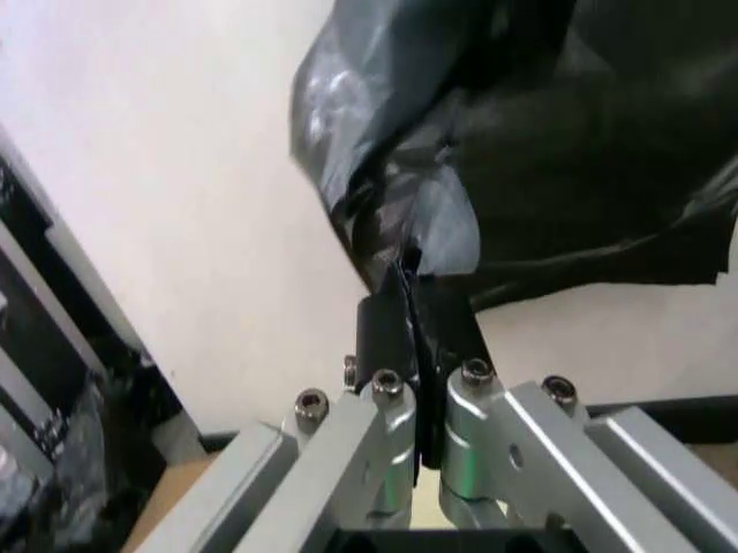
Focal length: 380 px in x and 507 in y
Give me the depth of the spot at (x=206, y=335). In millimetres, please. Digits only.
658
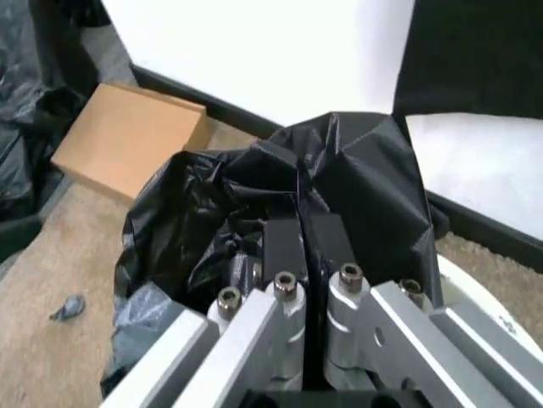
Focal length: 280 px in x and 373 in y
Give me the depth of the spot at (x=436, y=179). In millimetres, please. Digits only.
419
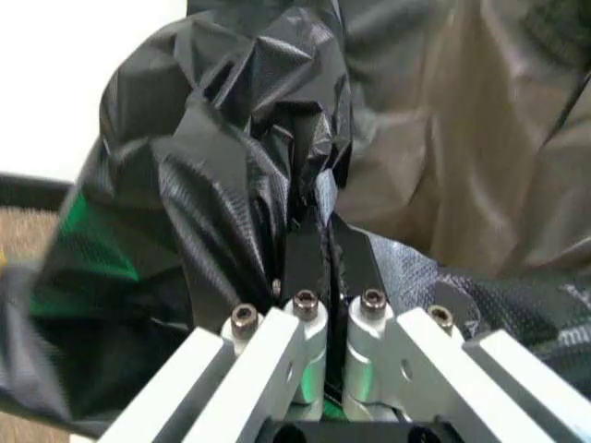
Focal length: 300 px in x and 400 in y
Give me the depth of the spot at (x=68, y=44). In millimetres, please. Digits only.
315
